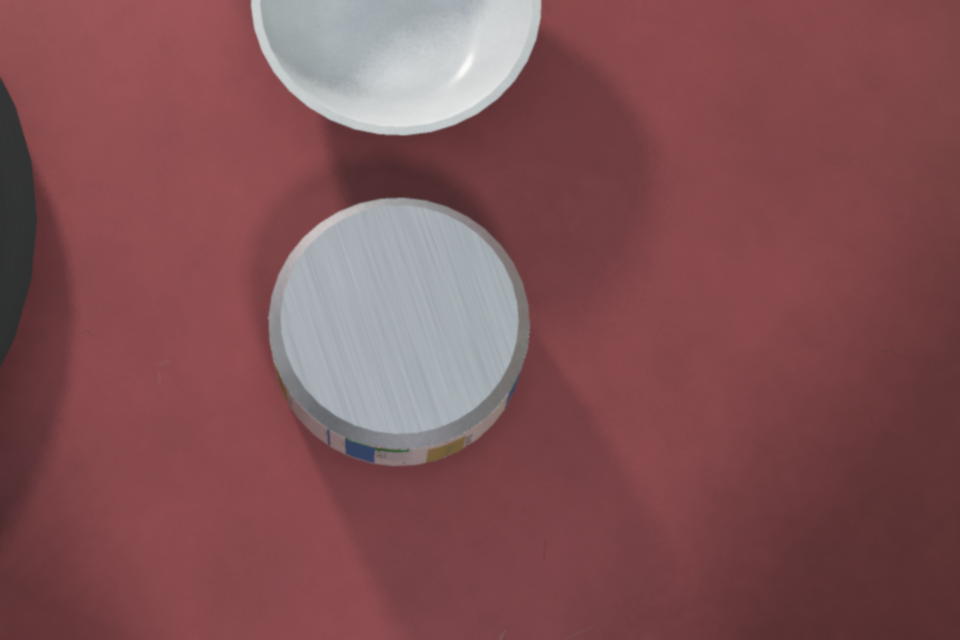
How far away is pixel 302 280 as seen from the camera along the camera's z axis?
65.5cm

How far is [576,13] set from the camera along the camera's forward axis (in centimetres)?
72.5

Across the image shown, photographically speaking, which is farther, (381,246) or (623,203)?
(623,203)

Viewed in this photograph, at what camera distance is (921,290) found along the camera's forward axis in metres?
0.703

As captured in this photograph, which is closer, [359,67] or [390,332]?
[390,332]

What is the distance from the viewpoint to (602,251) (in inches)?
27.58

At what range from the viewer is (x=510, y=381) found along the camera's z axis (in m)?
0.653

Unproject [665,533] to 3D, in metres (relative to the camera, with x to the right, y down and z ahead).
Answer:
(0.062, 0.071, 0.675)

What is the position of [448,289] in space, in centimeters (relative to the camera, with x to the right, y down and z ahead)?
(-1.0, -1.0, 65.7)

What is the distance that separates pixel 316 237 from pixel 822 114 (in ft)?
0.627

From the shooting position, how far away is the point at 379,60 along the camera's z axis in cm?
71.1

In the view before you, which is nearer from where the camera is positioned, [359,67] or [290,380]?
[290,380]

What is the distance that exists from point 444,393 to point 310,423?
0.047 meters

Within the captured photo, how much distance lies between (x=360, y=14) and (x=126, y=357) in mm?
147

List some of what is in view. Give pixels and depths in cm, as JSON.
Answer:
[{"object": "can", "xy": [398, 331], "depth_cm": 65.2}]

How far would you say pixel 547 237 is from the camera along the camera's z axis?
2.299 feet

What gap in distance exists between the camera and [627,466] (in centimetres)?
68.0

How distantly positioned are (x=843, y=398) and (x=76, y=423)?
0.852 feet
